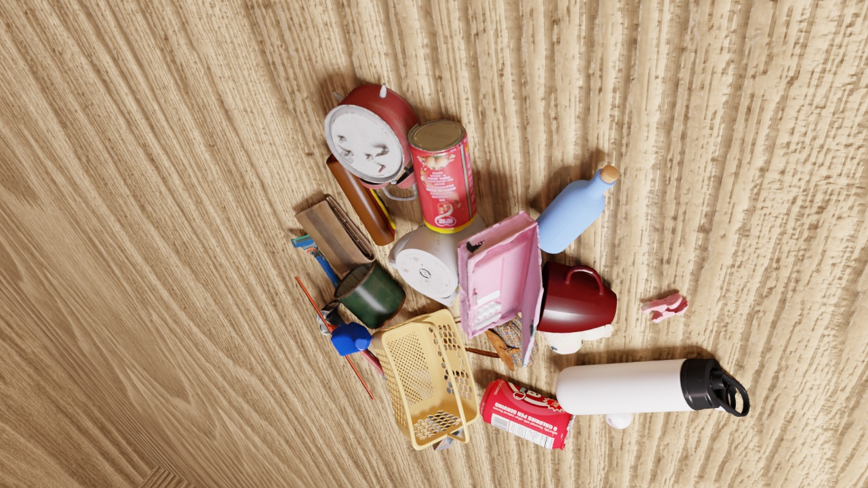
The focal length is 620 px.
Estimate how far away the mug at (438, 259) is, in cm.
80.6
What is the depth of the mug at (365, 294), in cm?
97.8
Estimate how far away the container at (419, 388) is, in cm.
94.4
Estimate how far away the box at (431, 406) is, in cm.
113.2
